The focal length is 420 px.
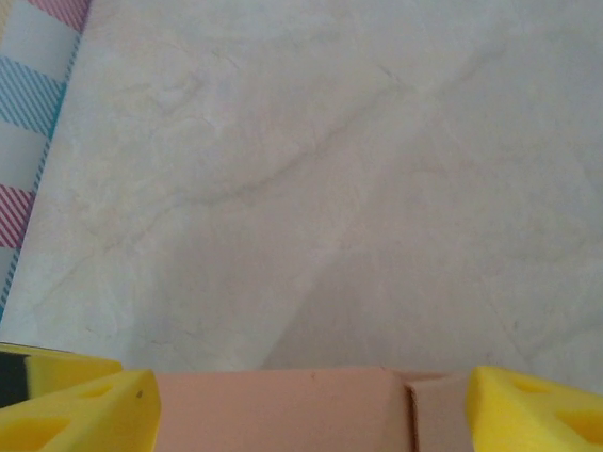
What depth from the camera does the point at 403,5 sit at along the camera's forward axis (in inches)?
10.68

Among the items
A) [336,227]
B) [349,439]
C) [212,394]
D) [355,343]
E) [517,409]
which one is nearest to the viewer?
[517,409]

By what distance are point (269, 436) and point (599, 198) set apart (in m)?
0.17

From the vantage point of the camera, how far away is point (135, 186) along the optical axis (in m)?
0.42

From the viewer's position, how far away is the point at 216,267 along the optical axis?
0.32 m

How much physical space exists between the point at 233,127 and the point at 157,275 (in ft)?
0.48

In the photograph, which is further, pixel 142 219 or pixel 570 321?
pixel 142 219

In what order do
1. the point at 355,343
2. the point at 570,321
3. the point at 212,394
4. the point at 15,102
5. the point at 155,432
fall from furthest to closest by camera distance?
1. the point at 15,102
2. the point at 355,343
3. the point at 570,321
4. the point at 212,394
5. the point at 155,432

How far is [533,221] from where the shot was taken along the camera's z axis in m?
0.20

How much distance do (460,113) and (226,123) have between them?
19.8 centimetres

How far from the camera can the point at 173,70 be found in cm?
42.8

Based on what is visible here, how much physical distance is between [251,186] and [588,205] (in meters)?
0.21

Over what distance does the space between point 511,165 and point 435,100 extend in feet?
0.20

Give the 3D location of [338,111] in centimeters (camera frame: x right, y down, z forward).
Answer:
(2.5, -7.8, 28.5)

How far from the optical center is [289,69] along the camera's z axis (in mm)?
323

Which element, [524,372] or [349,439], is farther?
[524,372]

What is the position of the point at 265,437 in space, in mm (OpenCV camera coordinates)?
(-11, 68, 134)

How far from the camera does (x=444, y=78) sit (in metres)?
0.24

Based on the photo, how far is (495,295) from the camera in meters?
0.20

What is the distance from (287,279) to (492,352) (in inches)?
5.22

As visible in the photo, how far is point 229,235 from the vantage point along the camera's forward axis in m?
0.32

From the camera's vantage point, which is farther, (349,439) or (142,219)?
(142,219)

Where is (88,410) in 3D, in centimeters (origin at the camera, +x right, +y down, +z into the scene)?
(-3.7, 3.2, 7.1)
